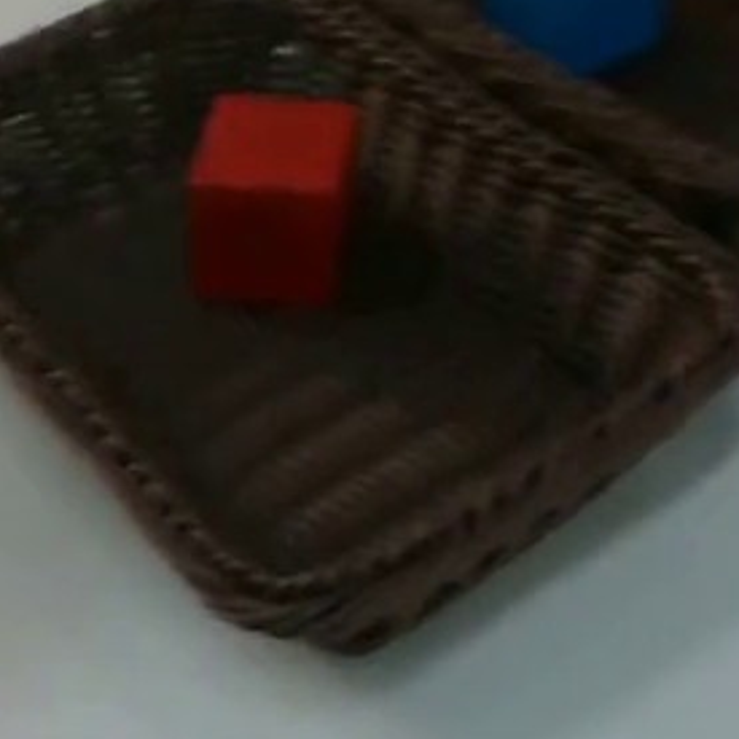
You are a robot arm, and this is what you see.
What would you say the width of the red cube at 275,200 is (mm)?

about 54 millimeters

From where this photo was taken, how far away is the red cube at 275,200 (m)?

about 0.536 meters

